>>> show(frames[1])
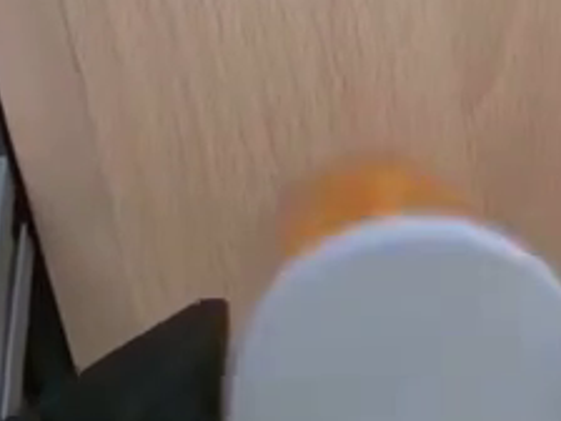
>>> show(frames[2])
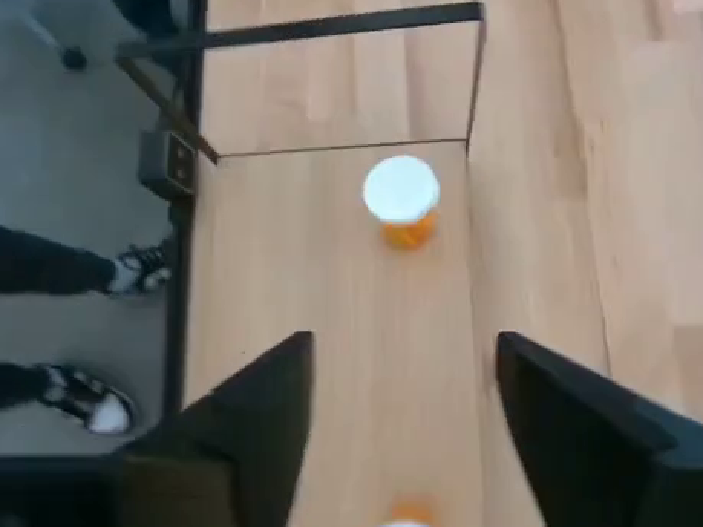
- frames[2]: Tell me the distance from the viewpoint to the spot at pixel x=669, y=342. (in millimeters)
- Approximately 358 millimetres
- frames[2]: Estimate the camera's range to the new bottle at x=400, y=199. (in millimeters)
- Approximately 299 millimetres
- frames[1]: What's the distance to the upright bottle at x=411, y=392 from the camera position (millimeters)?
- Approximately 92 millimetres
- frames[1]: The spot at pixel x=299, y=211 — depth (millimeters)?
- Approximately 161 millimetres
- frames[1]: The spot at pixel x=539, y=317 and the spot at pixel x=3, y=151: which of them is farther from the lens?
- The spot at pixel x=3, y=151
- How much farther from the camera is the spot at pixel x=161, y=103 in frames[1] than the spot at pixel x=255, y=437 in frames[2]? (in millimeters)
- 94 millimetres
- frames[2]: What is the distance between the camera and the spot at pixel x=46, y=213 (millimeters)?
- Approximately 1420 millimetres
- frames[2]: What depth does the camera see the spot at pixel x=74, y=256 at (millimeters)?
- Approximately 1116 millimetres
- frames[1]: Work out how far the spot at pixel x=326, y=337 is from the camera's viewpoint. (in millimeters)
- Approximately 92 millimetres
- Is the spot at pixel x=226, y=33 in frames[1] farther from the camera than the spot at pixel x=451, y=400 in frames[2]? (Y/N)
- N
